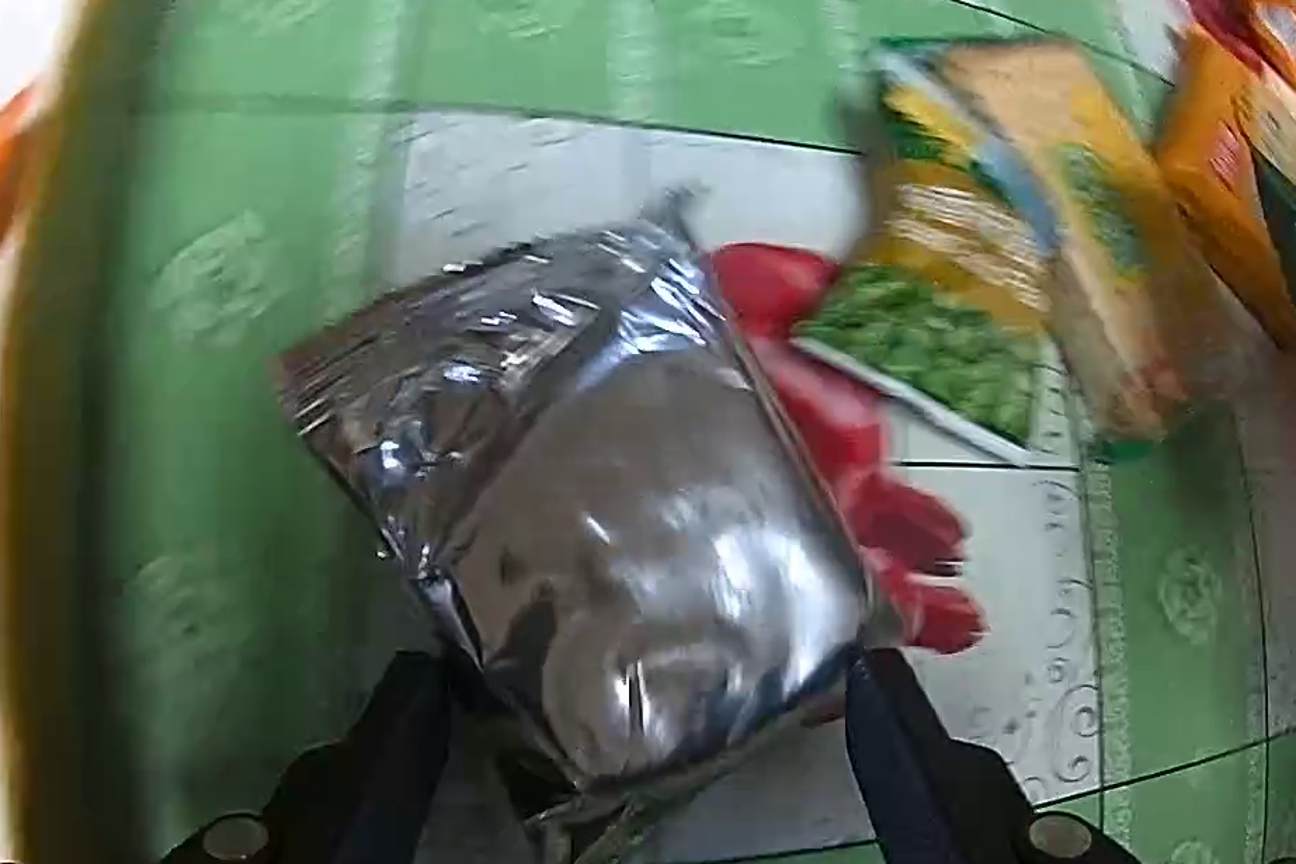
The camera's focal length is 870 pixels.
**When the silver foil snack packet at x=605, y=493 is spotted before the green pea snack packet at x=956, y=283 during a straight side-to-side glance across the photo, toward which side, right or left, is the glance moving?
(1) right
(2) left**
(1)

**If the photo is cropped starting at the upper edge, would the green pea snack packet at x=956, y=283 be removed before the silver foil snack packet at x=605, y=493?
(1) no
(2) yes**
(2)

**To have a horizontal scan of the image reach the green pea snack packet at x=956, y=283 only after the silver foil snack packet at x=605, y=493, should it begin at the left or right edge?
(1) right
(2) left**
(2)

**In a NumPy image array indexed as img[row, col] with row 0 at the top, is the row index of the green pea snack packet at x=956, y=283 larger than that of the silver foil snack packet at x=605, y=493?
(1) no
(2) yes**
(1)

